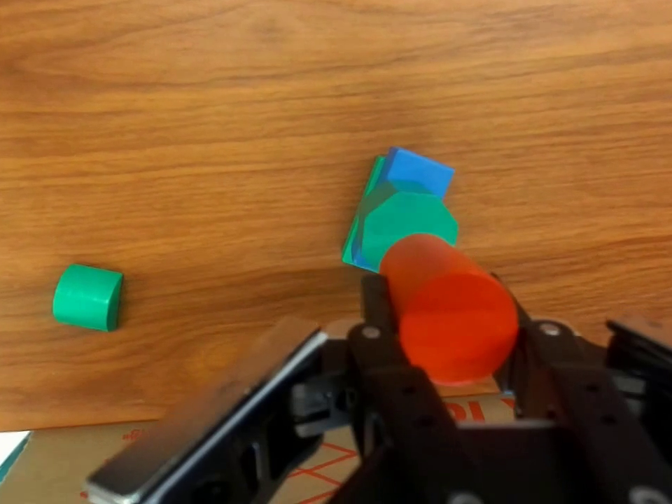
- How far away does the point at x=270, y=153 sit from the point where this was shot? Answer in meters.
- 0.276 meters
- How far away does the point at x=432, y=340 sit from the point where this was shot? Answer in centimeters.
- 13.4 centimeters
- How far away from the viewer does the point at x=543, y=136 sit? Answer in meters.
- 0.271 meters
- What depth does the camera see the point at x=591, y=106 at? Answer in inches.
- 10.5 inches
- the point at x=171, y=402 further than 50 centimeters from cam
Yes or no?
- no
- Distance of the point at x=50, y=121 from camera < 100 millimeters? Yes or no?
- no
